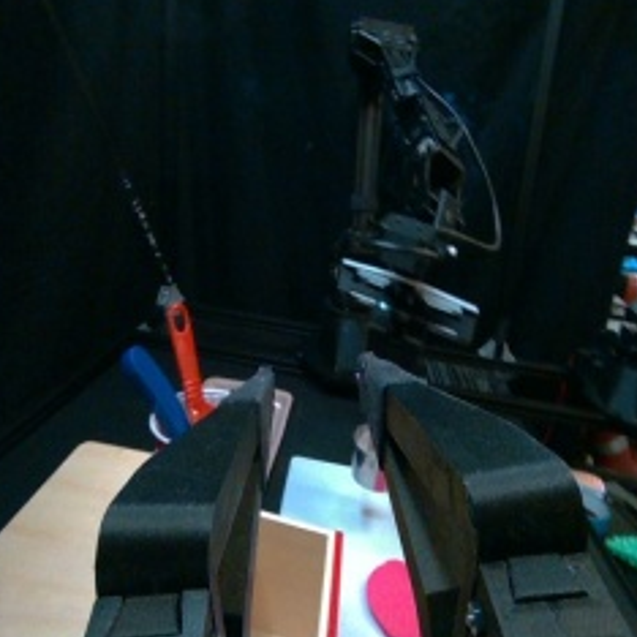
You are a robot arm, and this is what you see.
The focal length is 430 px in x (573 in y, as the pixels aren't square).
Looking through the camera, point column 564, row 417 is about 648 mm away.
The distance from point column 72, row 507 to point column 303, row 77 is 782 mm.
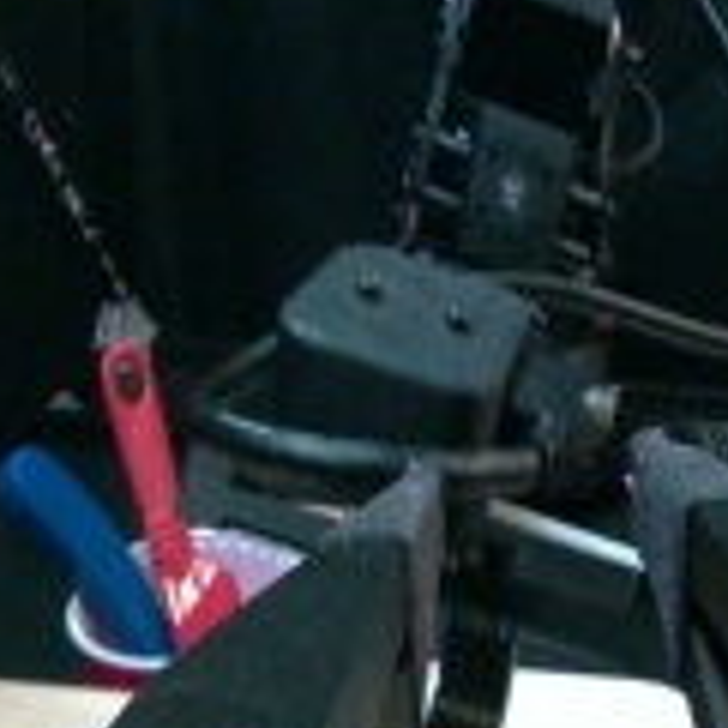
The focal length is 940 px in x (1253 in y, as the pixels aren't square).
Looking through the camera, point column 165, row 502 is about 421 mm away.
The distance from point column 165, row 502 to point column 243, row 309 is 596 mm.
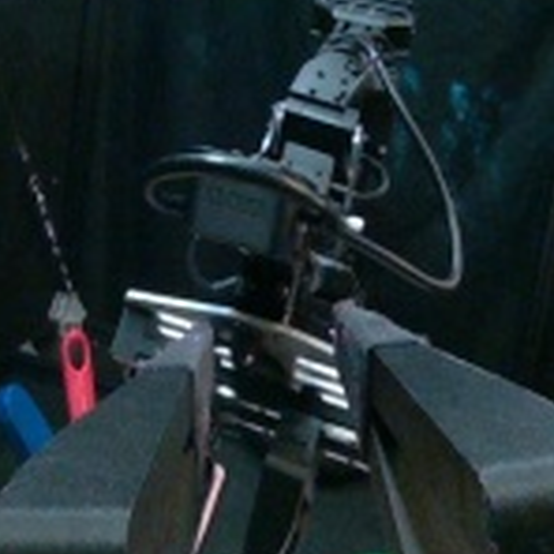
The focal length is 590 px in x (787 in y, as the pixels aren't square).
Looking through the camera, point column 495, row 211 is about 885 mm away.
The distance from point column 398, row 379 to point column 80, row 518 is 55 mm.
